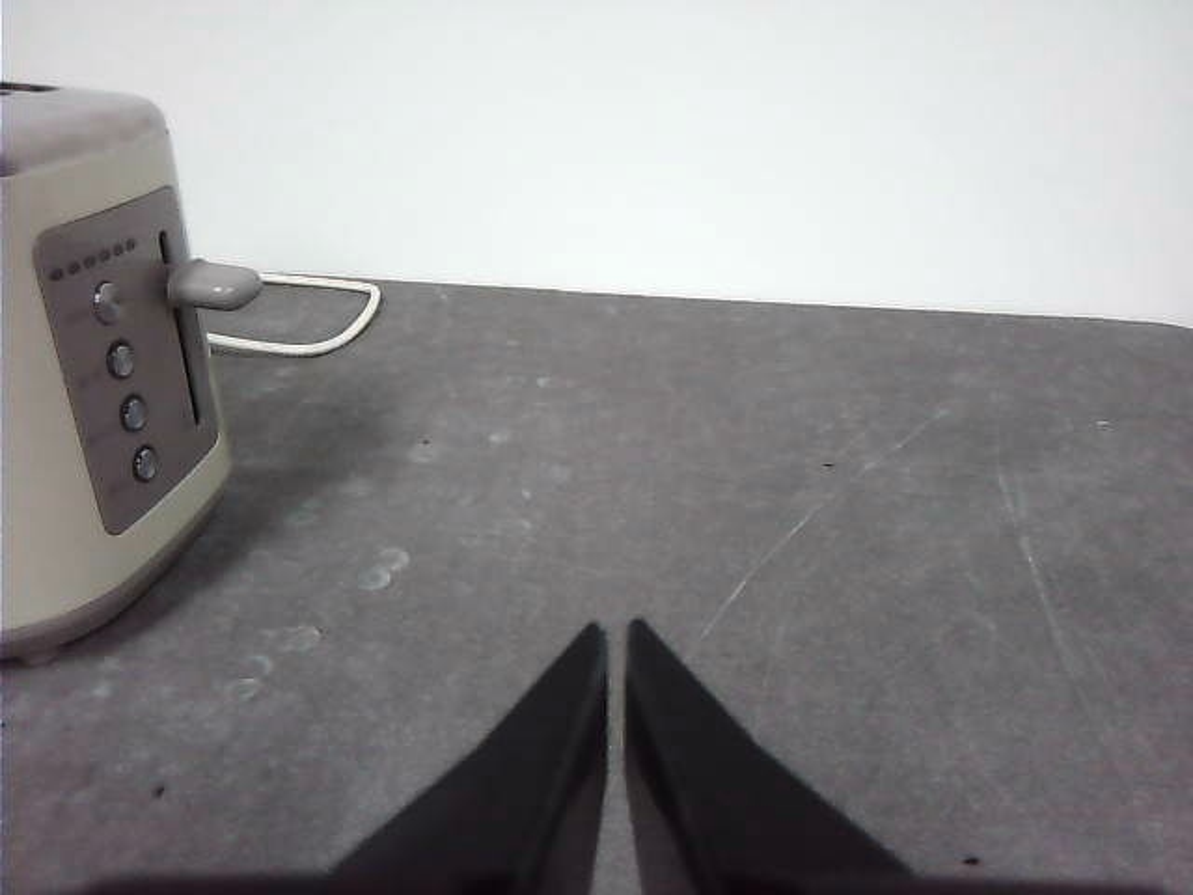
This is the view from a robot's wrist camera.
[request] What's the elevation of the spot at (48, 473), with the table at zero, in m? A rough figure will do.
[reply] 0.08
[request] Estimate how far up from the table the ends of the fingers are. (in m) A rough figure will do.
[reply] 0.14
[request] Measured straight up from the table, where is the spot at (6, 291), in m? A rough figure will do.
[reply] 0.14
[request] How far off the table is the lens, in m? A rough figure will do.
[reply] 0.23
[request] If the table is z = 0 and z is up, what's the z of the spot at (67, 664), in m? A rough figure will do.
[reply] 0.00
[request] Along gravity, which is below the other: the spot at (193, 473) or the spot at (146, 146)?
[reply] spot at (193, 473)
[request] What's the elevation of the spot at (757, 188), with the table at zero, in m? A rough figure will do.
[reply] 0.10
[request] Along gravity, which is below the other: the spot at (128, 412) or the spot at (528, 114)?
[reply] spot at (128, 412)
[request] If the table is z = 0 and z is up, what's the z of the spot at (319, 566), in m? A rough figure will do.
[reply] 0.00
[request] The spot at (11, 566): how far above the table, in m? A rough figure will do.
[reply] 0.05
